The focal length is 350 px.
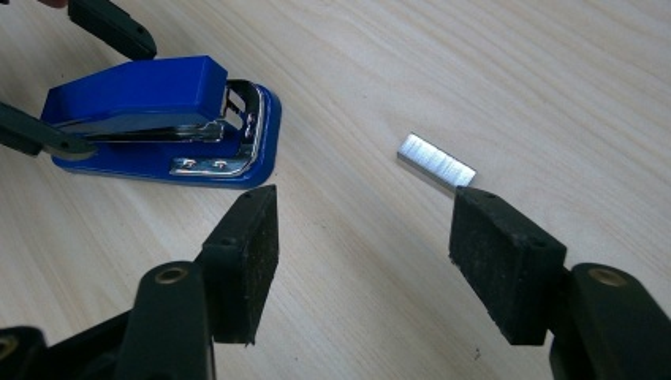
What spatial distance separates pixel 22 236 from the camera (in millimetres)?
201

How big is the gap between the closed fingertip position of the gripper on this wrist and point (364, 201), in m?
0.06

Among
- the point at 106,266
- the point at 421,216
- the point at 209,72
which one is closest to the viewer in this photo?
the point at 209,72

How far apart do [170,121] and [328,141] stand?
76 millimetres

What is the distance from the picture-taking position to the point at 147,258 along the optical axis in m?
0.18

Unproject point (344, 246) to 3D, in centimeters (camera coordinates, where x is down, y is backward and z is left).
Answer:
(2.7, -16.7, -0.4)

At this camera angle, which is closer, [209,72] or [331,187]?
[209,72]

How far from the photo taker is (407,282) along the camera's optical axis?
157mm

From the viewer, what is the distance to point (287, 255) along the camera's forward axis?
6.71 inches

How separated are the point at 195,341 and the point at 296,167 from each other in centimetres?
13.4

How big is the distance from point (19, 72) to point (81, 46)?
48 mm

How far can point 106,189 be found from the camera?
19.9 centimetres

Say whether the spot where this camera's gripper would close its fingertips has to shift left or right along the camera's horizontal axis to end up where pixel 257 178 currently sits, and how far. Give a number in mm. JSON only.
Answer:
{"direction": "left", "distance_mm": 49}

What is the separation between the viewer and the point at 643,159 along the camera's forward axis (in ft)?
0.50

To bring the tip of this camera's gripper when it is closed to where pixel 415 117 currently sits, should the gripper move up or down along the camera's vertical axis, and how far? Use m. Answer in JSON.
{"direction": "up", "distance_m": 0.043}

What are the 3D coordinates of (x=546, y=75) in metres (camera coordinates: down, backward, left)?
(-0.057, -0.169, -0.105)

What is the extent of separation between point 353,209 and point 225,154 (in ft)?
0.23

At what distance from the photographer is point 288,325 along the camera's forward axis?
16.2 centimetres

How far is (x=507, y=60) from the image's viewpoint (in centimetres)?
17.5

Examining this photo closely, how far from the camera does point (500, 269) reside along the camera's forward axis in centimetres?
7.8

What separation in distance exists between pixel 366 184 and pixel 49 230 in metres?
0.19

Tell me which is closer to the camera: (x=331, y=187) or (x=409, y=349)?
(x=409, y=349)

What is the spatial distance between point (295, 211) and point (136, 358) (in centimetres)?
12.8

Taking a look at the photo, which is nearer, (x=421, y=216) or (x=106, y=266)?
(x=421, y=216)

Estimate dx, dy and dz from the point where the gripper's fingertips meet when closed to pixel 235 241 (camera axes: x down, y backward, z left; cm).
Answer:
(0.4, 4.2, 2.9)

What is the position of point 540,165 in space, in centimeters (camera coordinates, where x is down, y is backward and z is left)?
(-1.1, -16.0, -9.6)

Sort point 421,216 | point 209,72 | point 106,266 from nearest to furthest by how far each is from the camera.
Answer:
1. point 209,72
2. point 421,216
3. point 106,266
